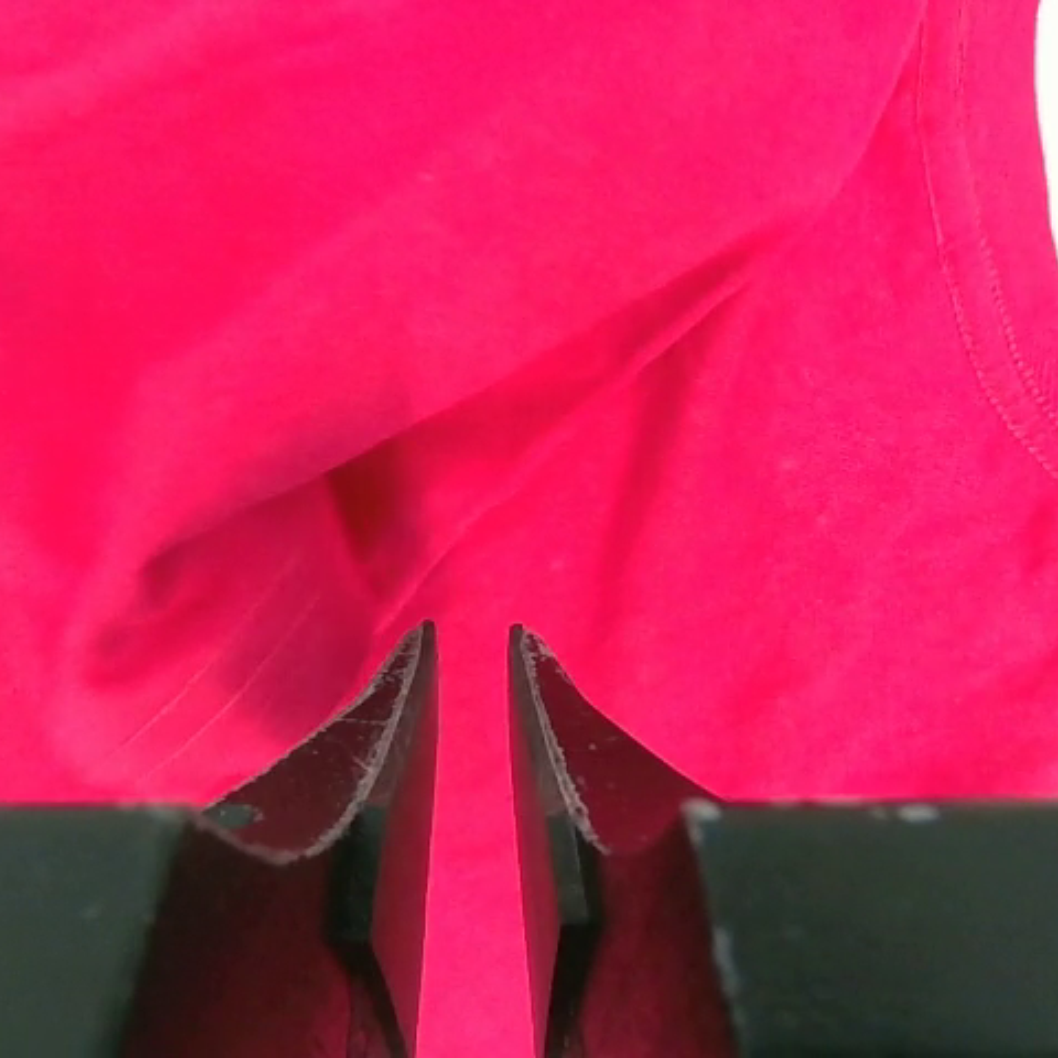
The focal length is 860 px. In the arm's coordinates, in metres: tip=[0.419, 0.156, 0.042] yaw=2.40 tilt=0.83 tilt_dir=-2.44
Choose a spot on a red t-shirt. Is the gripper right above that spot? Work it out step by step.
Red t-shirt: at (234, 340)
Spot straight below the gripper: (453, 626)
Offset right in the image ≈ -0.039 m
Offset up in the image ≈ 0.051 m
Image right, in the arm's axes = (cos(yaw), sin(yaw)) = (cos(2.40), sin(2.40)) = (-0.737, 0.675)
Image up, in the arm's axes = (-sin(yaw), cos(yaw)) = (-0.675, -0.737)
Move = offset right × image right + offset up × image up = -0.039 × (-0.737, 0.675) + 0.051 × (-0.675, -0.737) = (-0.006, -0.064) m
Target = tip + move = (0.419, 0.156) + (-0.006, -0.064) = (0.413, 0.092) m
Distance to move = √((-0.006)² + (-0.064)²) = 0.064 m
Lined up (within 0.02 m)? 0.064 ≥ 0.02, so no
